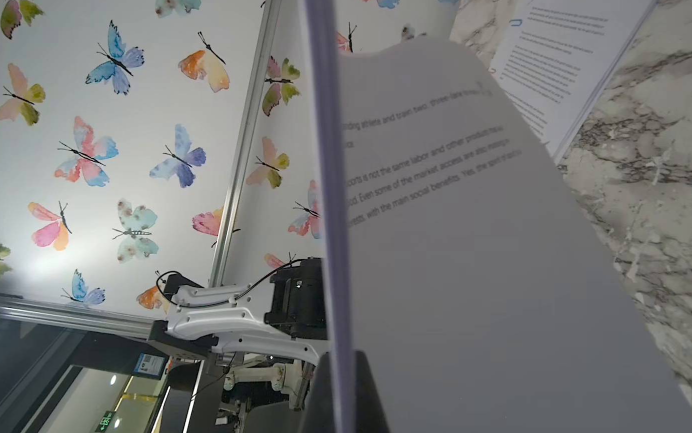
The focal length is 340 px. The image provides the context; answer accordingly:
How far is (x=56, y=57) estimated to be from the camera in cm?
67.5

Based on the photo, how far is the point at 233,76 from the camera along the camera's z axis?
2.422 ft

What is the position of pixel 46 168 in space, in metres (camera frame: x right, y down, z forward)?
(-0.689, -0.104, 0.737)

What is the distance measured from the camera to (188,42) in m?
0.70

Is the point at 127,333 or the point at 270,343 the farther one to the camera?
the point at 127,333

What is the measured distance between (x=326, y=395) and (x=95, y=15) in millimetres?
896

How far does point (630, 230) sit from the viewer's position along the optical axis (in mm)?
312

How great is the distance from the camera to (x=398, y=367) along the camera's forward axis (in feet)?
0.36

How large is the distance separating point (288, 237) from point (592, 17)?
0.72 metres

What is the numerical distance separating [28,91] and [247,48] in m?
0.49

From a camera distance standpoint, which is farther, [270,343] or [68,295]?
[68,295]

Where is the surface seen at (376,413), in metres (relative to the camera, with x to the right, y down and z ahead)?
(0.006, 0.038, 0.076)

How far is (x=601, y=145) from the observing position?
0.35 meters

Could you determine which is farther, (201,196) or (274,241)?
(274,241)

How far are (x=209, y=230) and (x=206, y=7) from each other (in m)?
0.48

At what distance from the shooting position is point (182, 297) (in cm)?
47.0

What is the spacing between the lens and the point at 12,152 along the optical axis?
2.348 feet
